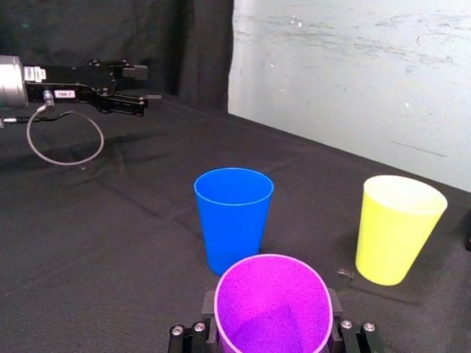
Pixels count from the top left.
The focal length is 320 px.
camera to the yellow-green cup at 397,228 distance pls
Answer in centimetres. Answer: 24.3 centimetres
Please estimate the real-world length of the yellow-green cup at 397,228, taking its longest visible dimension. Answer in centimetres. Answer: 9.5 centimetres
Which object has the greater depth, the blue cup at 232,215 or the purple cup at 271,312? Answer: the blue cup
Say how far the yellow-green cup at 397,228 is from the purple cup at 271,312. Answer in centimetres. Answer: 12.3 centimetres
